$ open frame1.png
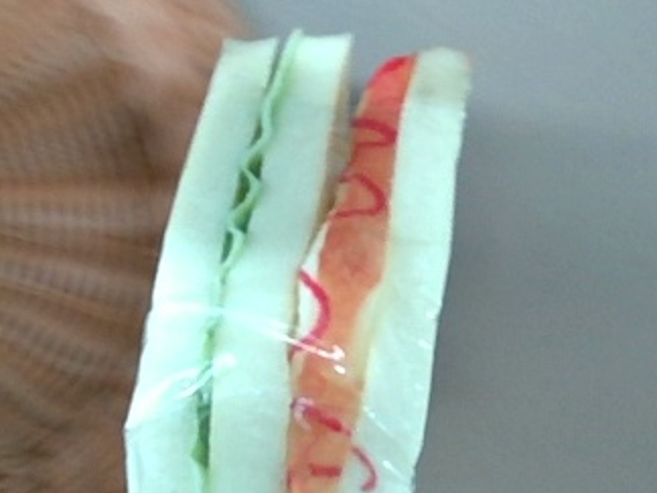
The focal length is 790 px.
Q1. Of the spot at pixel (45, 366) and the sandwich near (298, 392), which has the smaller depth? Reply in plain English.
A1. Closer: the sandwich near (298, 392)

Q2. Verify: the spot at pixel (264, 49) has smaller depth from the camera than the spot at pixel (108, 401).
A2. Yep

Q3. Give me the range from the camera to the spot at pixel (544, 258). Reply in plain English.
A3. About 29.2 cm.

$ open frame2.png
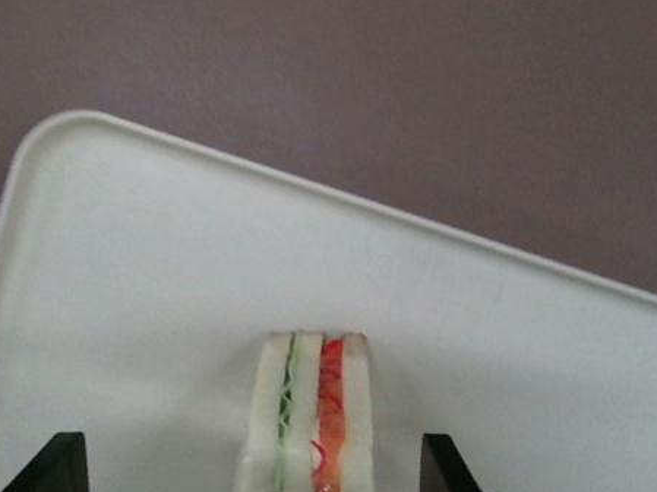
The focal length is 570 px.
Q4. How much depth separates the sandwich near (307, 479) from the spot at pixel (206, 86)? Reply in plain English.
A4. Roughly 7.1 cm.

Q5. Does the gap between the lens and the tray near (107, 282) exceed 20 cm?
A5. Yep

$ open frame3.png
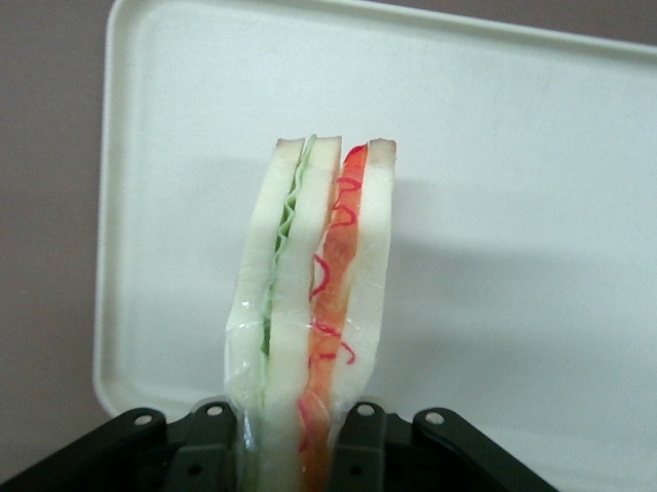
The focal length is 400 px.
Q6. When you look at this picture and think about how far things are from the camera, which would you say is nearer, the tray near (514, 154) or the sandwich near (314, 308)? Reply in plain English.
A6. Looks like the sandwich.

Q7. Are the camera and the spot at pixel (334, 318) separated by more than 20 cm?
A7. Nope

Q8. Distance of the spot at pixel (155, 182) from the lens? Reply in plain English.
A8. 23.0 cm.

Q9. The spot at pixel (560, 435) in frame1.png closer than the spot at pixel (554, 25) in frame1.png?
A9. Nope

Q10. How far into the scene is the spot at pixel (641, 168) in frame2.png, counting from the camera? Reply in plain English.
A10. Looks like 27.6 cm.

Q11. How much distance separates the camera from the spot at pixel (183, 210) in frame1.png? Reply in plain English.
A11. I'd say 13.1 cm.

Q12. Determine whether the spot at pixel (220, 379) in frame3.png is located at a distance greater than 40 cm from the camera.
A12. Nope

